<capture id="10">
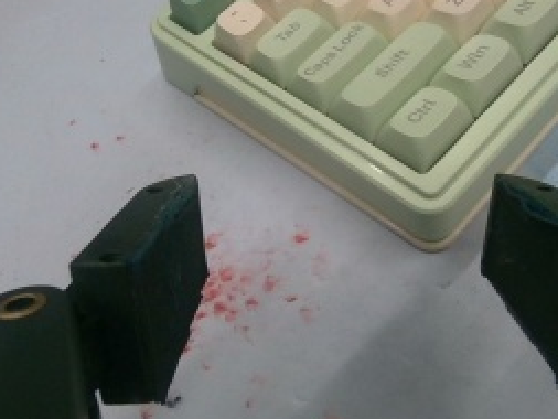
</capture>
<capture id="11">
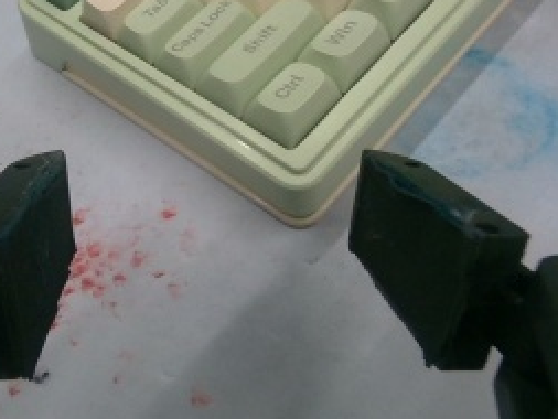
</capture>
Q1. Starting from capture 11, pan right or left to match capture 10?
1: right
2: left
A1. 2

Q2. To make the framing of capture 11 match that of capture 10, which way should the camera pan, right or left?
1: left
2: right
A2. 1

